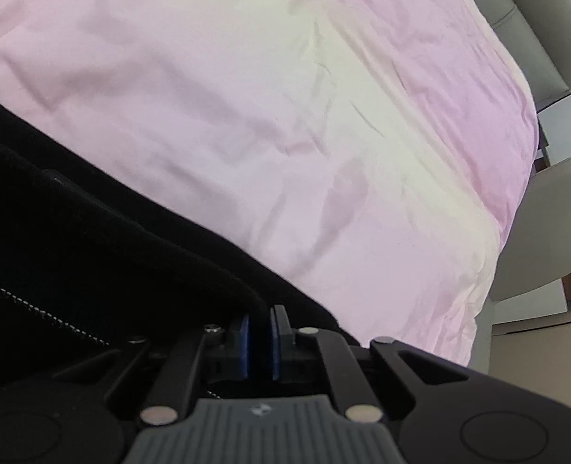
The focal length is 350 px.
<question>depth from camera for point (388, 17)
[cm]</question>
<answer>40.0 centimetres.</answer>
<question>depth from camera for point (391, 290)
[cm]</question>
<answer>29.2 centimetres.</answer>
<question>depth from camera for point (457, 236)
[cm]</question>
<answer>39.7 centimetres.</answer>
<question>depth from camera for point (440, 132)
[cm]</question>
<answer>45.7 centimetres.</answer>
